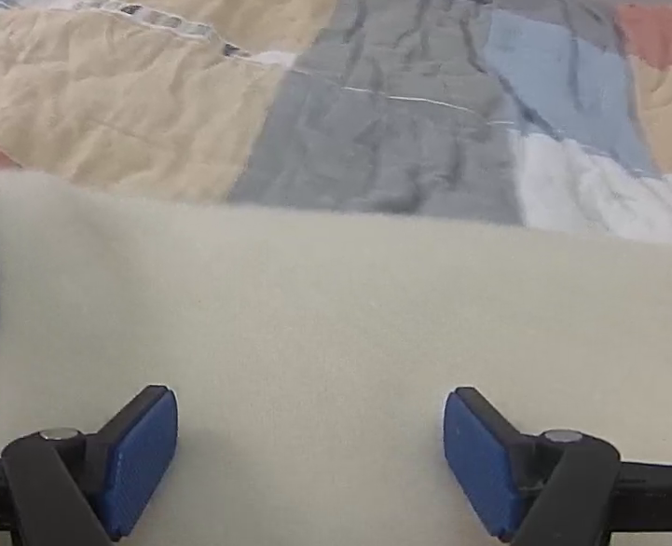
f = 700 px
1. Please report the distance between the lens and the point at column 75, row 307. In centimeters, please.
approx. 17.7 centimeters
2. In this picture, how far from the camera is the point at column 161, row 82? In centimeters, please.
approx. 41.9 centimeters
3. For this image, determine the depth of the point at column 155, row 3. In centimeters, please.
approx. 51.0 centimeters
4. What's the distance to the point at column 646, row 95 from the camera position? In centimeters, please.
approx. 56.9 centimeters
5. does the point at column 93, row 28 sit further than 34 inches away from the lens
no
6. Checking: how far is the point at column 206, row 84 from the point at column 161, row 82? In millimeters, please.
approx. 29 millimeters
